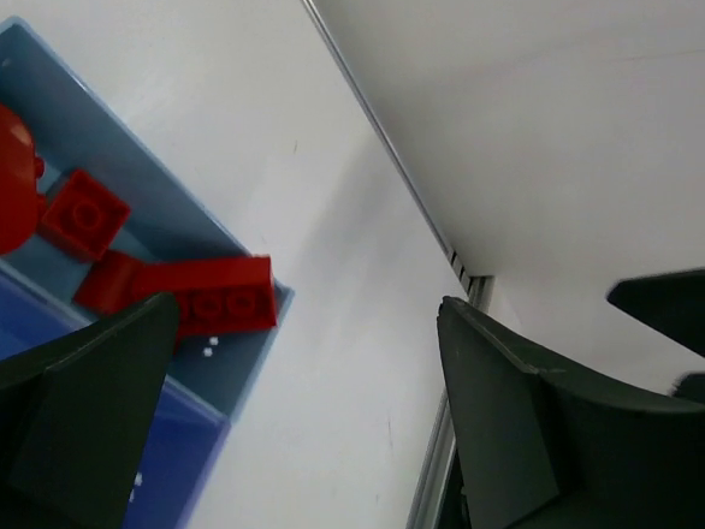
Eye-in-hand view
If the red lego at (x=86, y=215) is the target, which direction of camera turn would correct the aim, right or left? left
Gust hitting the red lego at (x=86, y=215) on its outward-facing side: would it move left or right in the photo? right
